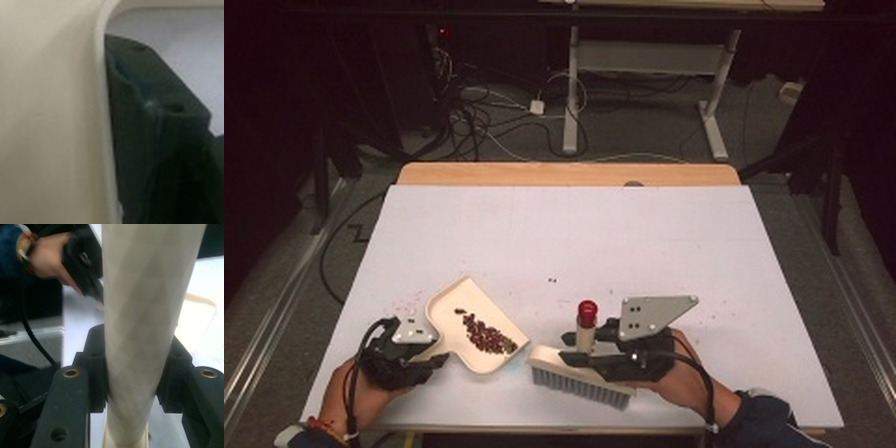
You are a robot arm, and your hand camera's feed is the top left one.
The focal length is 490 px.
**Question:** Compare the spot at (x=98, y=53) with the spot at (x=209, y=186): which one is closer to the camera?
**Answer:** The spot at (x=209, y=186) is closer to the camera.

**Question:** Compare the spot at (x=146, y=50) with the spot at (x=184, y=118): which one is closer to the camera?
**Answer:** The spot at (x=184, y=118) is closer to the camera.

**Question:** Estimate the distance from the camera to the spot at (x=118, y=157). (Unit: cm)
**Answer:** 8.2 cm or so.

